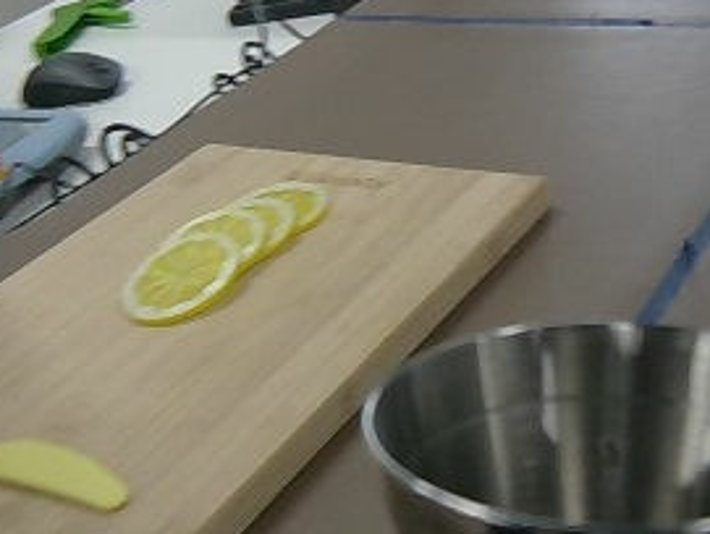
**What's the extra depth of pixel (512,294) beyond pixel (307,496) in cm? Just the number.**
8.3

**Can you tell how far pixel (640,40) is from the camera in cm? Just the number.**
77.9

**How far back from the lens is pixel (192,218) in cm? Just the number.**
66.7

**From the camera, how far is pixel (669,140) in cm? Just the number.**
64.7

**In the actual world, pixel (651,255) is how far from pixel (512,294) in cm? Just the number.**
6.7

